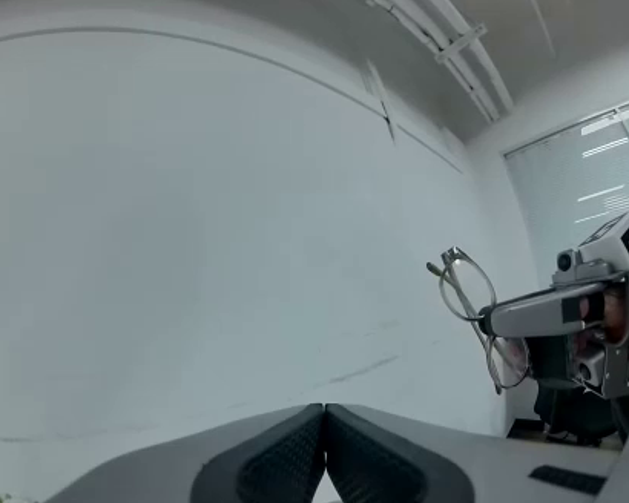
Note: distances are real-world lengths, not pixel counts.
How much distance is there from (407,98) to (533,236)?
1.467 metres

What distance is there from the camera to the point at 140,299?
0.362 metres

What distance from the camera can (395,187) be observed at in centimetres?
93.8

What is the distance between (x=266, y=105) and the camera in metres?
0.682

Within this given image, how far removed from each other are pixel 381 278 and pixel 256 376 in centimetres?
47.8

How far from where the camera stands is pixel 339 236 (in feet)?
2.211

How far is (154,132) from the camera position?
466mm

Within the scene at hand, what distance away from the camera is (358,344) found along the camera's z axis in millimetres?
590

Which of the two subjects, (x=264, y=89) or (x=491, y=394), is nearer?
(x=264, y=89)

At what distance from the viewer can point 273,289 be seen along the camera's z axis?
51.3cm

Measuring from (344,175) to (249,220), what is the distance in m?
0.392

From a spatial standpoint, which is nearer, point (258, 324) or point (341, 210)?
point (258, 324)

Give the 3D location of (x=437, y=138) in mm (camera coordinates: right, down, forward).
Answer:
(912, -884, 1577)

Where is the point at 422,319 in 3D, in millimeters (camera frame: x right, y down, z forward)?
(404, 247, 782)

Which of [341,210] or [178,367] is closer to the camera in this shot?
[178,367]

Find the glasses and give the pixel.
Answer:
[467,296]

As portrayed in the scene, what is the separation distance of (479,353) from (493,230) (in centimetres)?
122.9

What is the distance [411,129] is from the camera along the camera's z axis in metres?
1.267
